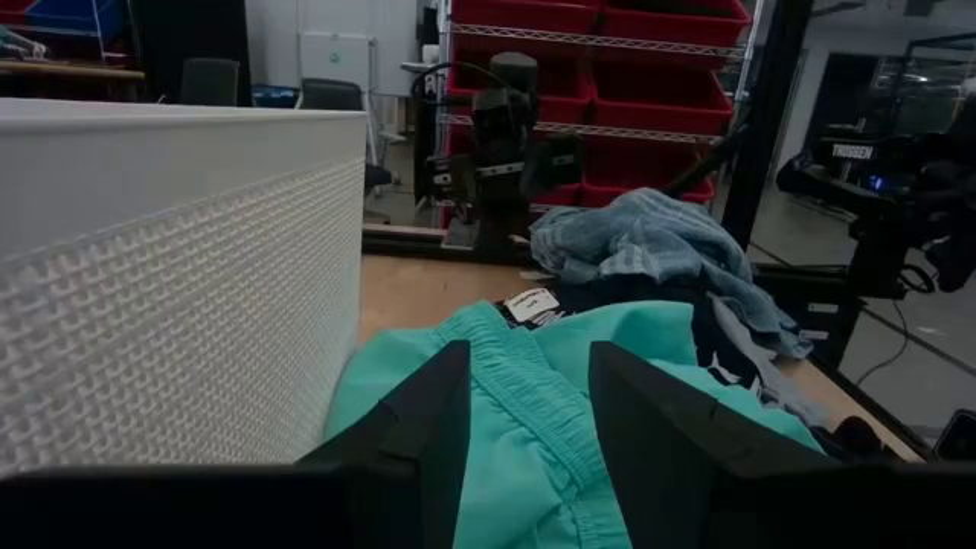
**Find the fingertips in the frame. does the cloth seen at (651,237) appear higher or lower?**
higher

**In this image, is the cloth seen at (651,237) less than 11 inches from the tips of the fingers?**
no

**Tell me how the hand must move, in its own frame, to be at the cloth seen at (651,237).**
right: 6.2 inches, down: 3.2 inches and forward: 16.2 inches

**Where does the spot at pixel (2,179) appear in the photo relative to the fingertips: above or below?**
above

